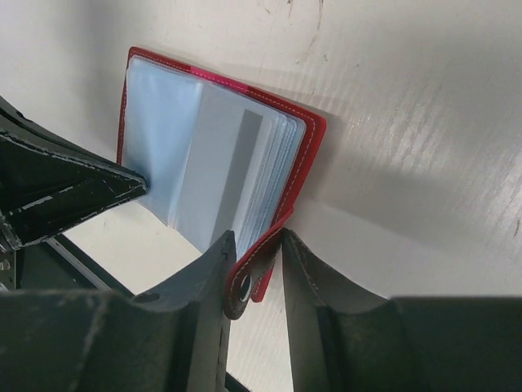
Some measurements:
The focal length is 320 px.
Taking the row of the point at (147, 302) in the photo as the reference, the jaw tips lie above it.
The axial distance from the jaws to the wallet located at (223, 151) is 5 cm.
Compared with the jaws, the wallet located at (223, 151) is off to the left.
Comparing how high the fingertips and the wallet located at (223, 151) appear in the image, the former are lower.
